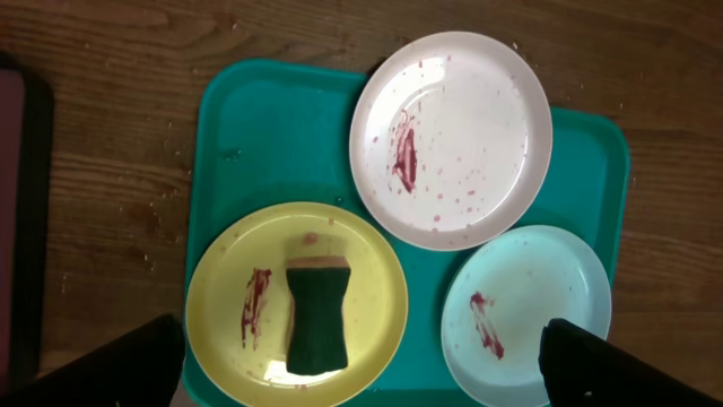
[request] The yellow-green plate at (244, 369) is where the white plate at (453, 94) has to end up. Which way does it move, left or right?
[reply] left
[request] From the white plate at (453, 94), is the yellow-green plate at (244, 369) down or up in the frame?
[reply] down
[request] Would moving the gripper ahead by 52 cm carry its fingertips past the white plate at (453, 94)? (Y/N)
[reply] Y
